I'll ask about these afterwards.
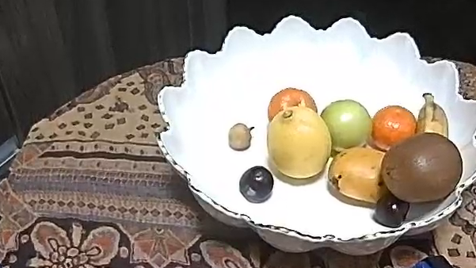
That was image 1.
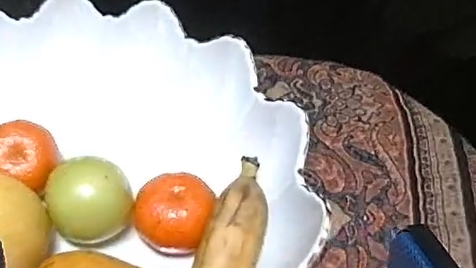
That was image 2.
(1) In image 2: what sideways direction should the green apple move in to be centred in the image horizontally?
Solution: Right.
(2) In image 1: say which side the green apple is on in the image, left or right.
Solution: Right.
